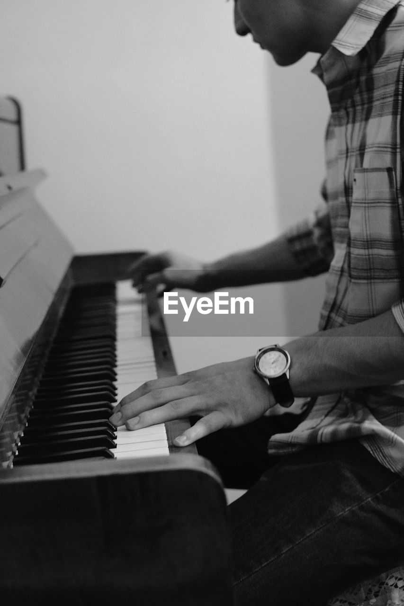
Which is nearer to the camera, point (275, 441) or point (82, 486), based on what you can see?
point (82, 486)

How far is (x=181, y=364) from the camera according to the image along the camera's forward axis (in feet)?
6.39

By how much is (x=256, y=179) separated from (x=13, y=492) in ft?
5.03

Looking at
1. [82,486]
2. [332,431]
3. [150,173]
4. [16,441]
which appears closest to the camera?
[82,486]

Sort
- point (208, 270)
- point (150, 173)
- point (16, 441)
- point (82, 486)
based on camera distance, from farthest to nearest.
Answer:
point (150, 173), point (208, 270), point (16, 441), point (82, 486)

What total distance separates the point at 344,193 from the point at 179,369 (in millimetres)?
1028

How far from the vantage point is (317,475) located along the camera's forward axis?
86 cm

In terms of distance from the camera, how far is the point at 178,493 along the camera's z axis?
50cm

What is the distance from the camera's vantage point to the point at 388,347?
84 centimetres

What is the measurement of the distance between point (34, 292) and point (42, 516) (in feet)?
1.84

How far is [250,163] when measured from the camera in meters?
1.89

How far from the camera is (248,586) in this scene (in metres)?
0.79

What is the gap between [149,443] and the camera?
2.29ft

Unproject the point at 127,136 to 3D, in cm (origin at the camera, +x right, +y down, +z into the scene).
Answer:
(-21, -48, 182)

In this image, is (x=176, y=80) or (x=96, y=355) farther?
(x=176, y=80)

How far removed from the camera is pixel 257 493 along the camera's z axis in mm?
884

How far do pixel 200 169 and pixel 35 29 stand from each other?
0.58 meters

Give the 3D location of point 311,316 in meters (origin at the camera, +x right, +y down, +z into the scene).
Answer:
(0.35, 0.04, 2.02)

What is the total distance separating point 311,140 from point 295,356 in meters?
1.21

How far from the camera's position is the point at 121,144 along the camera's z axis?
1817 mm

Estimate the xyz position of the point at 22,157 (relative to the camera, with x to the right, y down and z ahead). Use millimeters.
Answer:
(-489, -394, 1727)

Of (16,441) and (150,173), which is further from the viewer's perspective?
(150,173)

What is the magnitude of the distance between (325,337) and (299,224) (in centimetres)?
61
